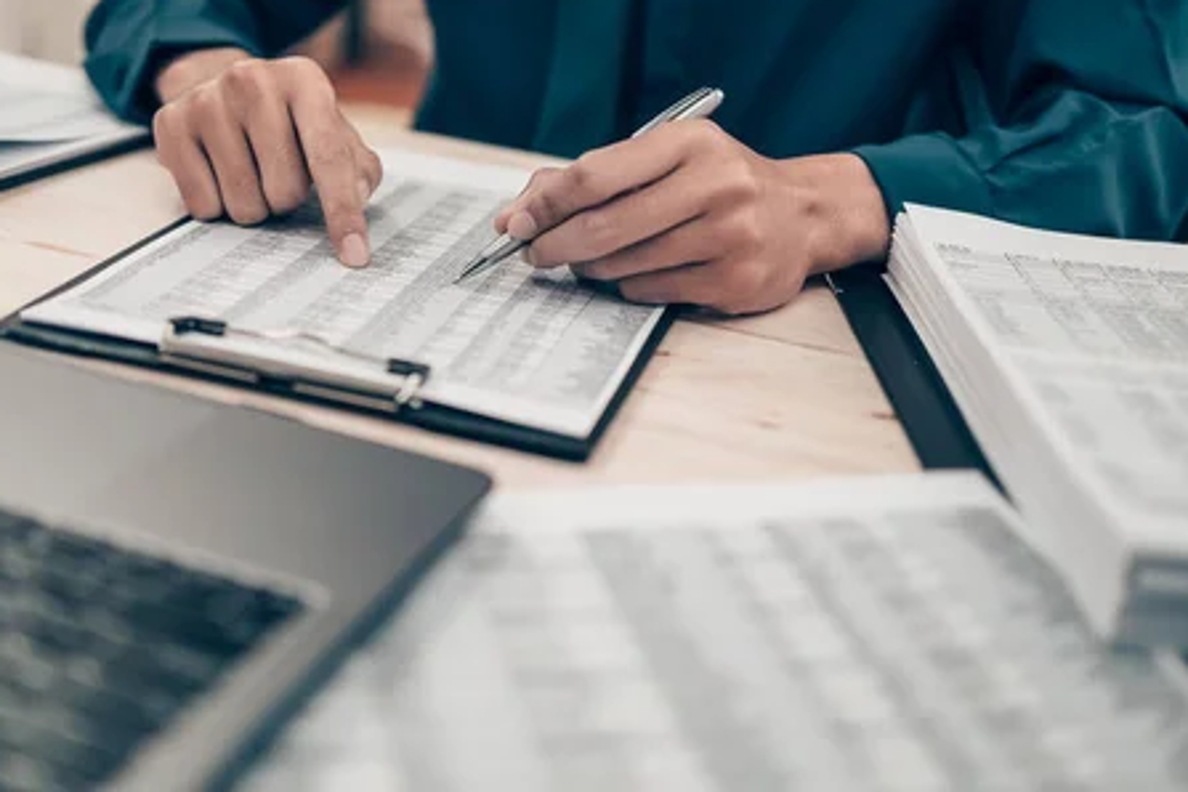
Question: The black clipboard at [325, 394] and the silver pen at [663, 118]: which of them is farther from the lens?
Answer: The silver pen.

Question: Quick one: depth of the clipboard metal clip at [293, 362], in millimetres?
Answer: Around 651 millimetres.

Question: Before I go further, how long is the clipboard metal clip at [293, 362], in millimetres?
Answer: Around 88 millimetres.

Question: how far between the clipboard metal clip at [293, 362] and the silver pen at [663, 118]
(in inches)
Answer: Around 8.2 inches.

